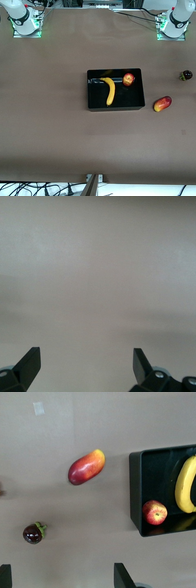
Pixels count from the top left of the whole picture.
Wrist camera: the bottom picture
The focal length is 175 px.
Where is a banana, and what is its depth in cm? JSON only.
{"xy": [187, 484], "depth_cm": 52.7}
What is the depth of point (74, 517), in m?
0.565
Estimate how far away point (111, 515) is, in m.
0.573
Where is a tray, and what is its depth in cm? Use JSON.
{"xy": [136, 496], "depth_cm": 49.7}
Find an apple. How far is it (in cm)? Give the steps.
Position in the image: (154, 512)
Endpoints: (145, 503), (163, 521)
Size in pixels = sqrt((163 - 145)^2 + (521 - 503)^2) = 25 px
Actual size ≈ 7.4 cm
Distance = focal length * actual size / size in pixels = 175 * 7.4 / 25 = 51.8 cm
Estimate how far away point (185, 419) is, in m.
0.500
